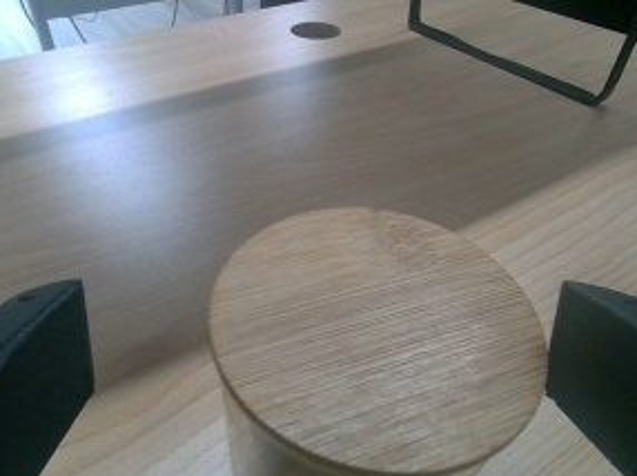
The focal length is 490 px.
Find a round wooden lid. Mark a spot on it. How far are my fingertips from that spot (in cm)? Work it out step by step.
Where the fingertips would meet: at (317, 299), depth ≈ 11.4 cm
Round wooden lid: at (379, 339), depth ≈ 9.4 cm
Forward = object depth - fingertip depth = 9.4 - 11.4 = -2.0 cm
Right of the fingertips ≈ 1.0 cm
Down from the fingertips ≈ 0.7 cm
Distance = sqrt(forward^2 + right^2 + down^2) = sqrt((-2.0)^2 + 1.0^2 + 0.7^2) = 2.3 cm
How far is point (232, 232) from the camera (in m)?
0.249
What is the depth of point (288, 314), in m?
0.098
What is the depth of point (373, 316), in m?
0.098
